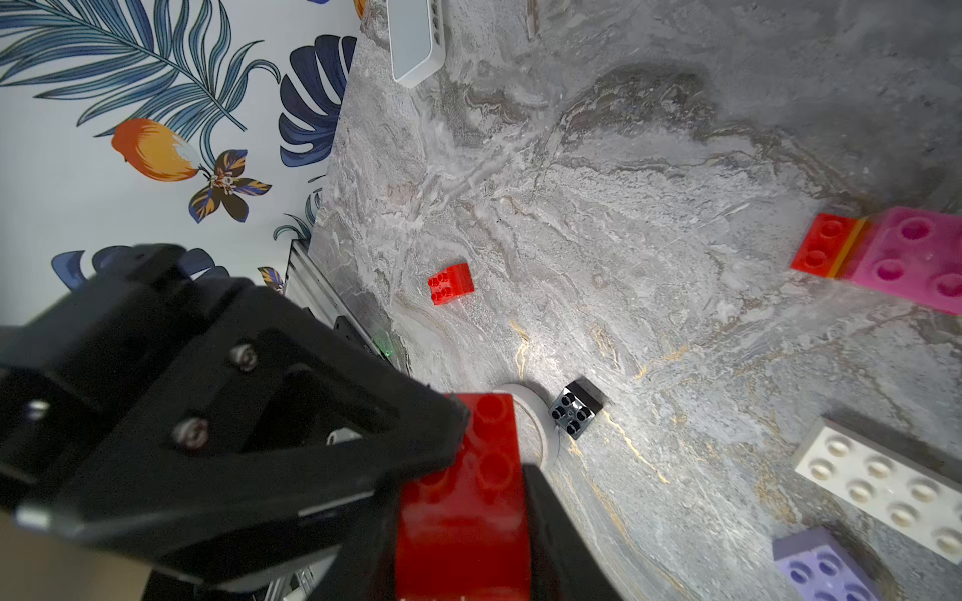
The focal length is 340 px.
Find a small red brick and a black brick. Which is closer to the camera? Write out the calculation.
Small red brick: pixel (450, 283), depth ≈ 37.2 cm
Black brick: pixel (575, 411), depth ≈ 28.1 cm
Compare the depths: 28.1 < 37.2
Closer to the camera: black brick
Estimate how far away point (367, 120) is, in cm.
47.8
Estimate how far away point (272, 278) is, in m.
0.66
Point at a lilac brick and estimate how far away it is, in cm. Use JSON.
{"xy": [822, 570], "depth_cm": 19.3}
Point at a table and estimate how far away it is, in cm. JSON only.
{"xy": [624, 234], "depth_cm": 27.1}
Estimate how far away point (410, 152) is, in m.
0.42
